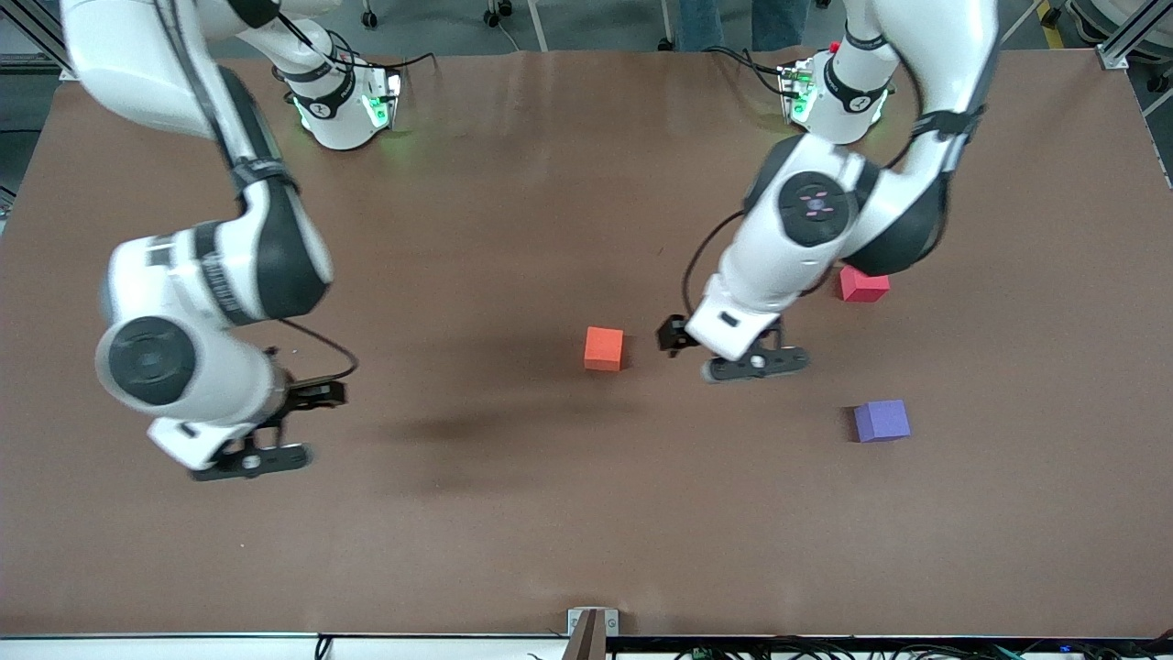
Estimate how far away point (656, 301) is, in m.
1.158
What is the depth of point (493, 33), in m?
2.447
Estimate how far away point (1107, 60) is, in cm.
135.1
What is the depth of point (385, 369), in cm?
112.1
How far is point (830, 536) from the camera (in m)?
1.003
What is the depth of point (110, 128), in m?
1.317
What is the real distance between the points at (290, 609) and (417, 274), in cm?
61.6
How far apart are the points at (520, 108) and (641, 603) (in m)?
1.005
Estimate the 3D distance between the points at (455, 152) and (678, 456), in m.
0.777
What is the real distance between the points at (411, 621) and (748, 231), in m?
0.812
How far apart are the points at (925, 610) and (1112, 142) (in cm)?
106.4
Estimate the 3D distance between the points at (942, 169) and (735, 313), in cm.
23.7
